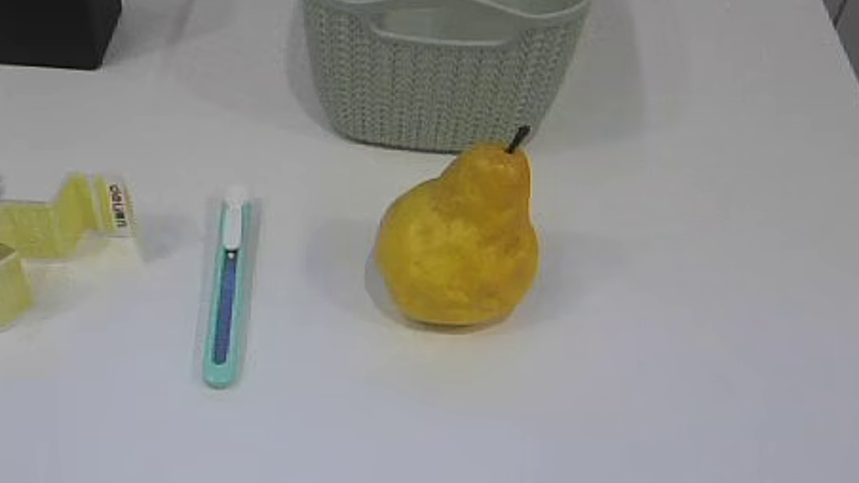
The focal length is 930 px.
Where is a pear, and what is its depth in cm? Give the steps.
Location: (457, 244)
Edge pixels: (448, 168), (465, 328)
Size in the image = √((465 − 448)² + (328 − 168)²) = 161 px
True size ≈ 7.3 cm
Depth = focal length × true size ÷ size in the image = 930 × 7.3 ÷ 161 = 42.2 cm
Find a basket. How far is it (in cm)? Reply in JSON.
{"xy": [443, 52], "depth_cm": 46.4}
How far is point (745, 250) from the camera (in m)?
0.48
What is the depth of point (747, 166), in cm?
52.3
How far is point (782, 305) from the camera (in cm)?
45.6
